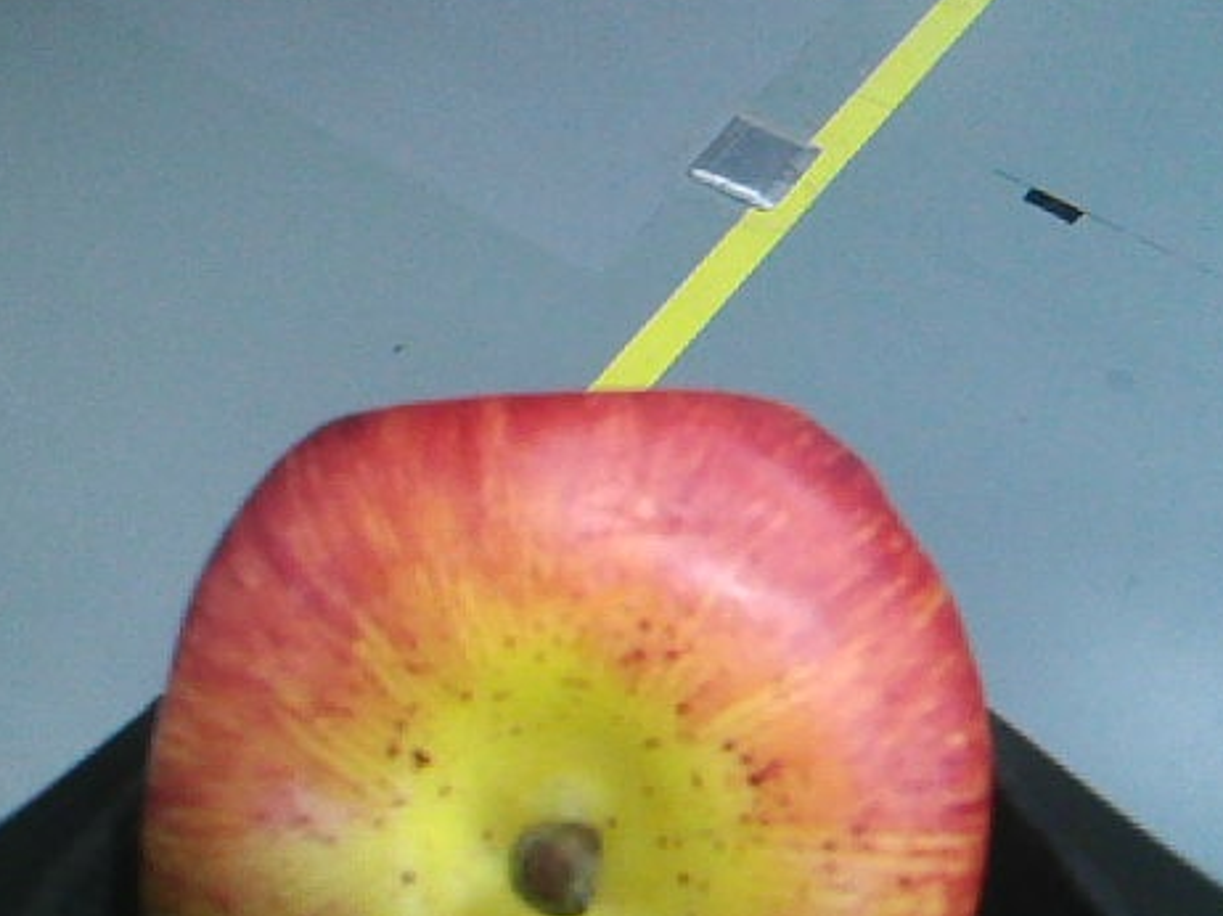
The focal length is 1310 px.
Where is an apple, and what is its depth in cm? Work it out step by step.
Position in the image: (567, 808)
Opposite edges: (149, 769), (988, 769)
Size in pixels = 988 − 149 = 839 px
Actual size ≈ 6.4 cm
Distance from the camera = focal length × actual size / size in pixels = 1310 × 6.4 / 839 = 10.0 cm
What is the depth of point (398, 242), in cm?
154.5
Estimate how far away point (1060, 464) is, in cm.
129.9
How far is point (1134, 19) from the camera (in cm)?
161.5
